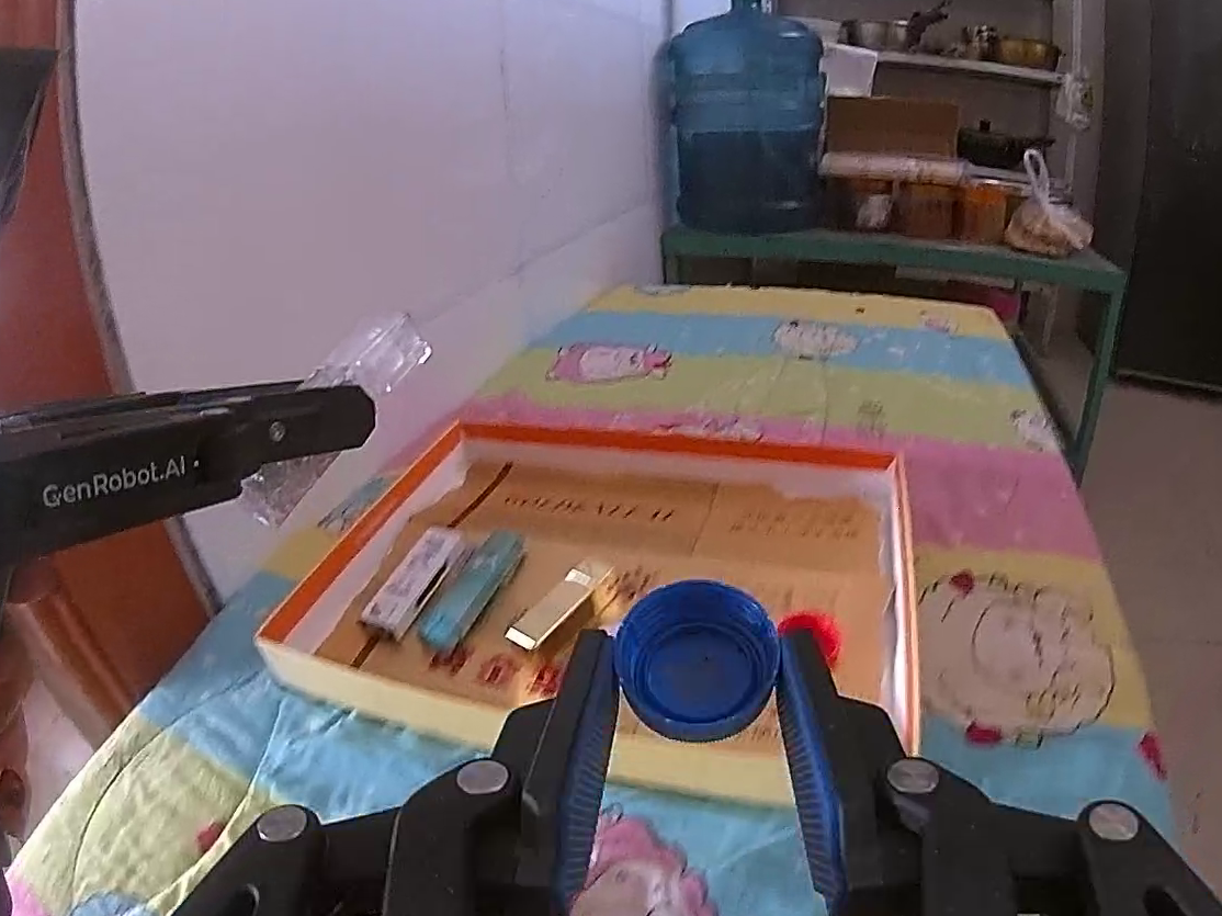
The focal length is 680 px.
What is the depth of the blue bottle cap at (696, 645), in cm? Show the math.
Actual span ≈ 3.0 cm
Edge pixels: (696, 580), (696, 743)
Apparent span = 743 - 580 = 163 px
Distance = focal length × actual span / apparent span = 680 × 3.0 / 163 = 12.5 cm
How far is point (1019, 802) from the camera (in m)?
0.23
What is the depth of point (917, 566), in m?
0.36
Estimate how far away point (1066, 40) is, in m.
1.62
